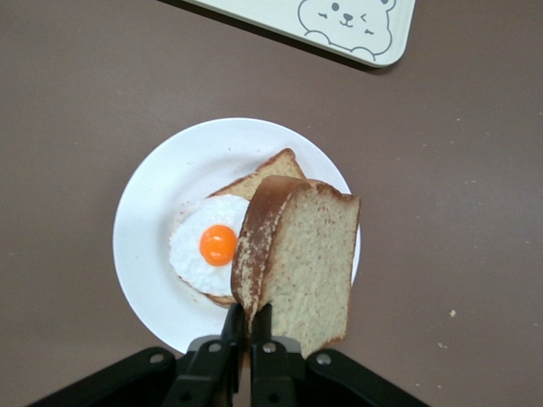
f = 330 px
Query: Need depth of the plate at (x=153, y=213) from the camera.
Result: 298 millimetres.
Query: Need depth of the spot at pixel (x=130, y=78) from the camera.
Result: 335 millimetres.
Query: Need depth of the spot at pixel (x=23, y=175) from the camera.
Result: 309 millimetres.
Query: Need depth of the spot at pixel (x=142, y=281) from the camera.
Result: 288 millimetres.
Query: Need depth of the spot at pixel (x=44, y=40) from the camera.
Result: 325 millimetres.
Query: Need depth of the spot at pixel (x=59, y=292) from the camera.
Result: 303 millimetres.
